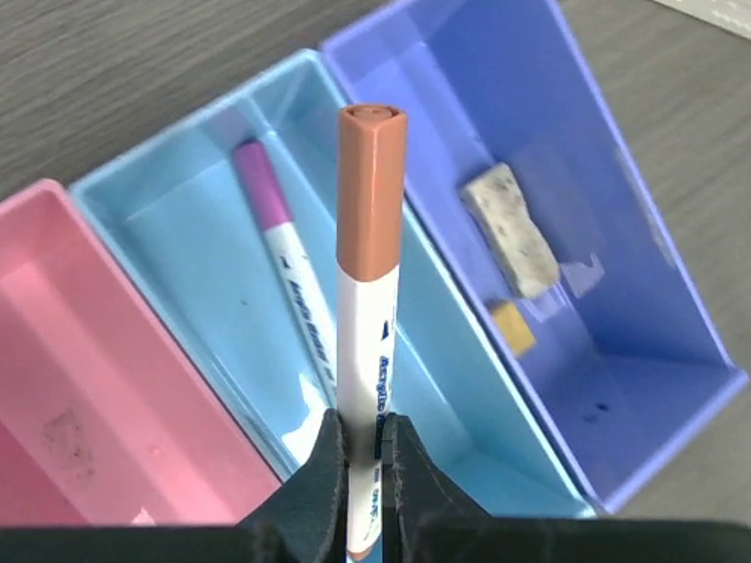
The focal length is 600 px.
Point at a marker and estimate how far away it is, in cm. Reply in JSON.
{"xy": [372, 128], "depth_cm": 10.2}
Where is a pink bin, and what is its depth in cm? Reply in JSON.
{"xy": [55, 408], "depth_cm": 21.0}
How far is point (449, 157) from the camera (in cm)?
24.4
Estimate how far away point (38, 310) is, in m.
0.205
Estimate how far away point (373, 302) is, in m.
0.127
